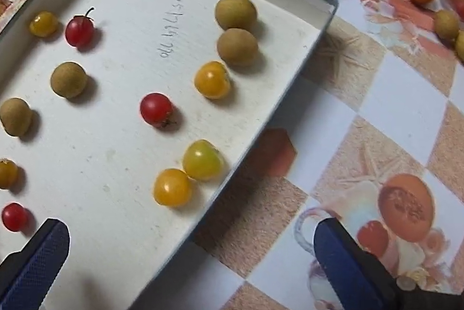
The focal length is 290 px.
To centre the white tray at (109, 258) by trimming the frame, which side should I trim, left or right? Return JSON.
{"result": "right"}

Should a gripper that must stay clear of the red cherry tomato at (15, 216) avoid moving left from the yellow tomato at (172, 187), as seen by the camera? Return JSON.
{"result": "yes"}

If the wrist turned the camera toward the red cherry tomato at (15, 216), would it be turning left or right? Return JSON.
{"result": "left"}

